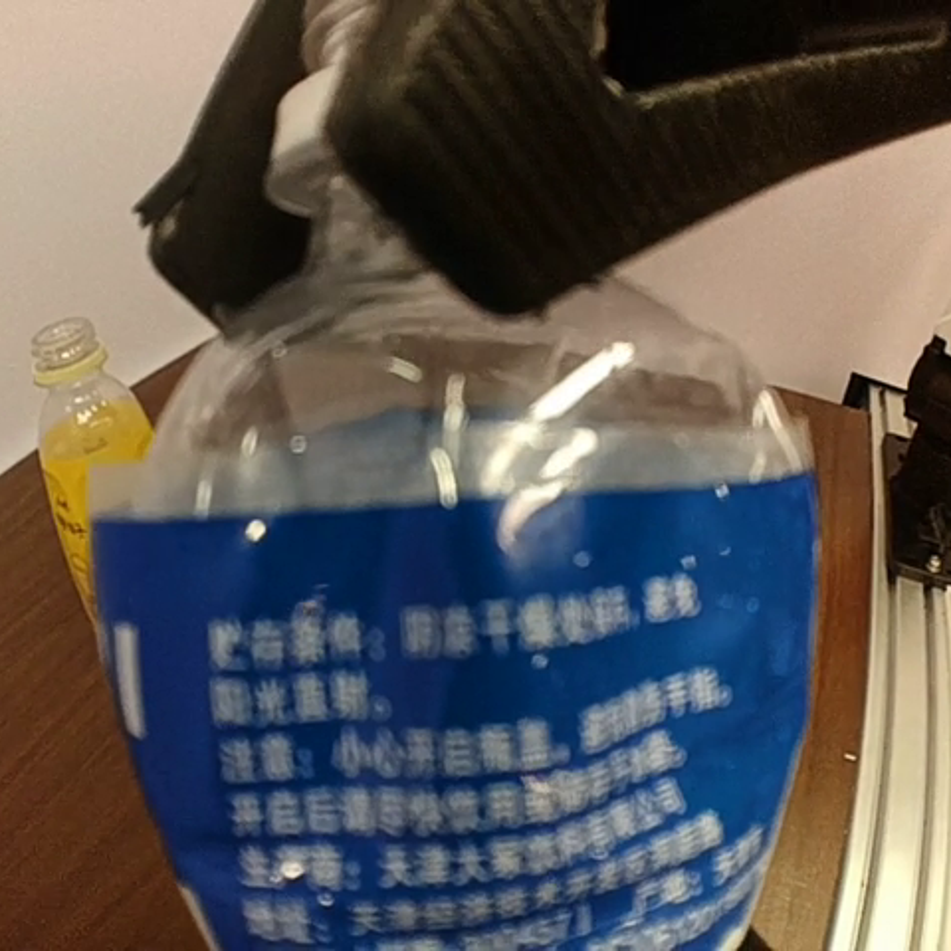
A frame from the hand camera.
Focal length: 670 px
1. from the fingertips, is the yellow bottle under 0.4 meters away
Yes
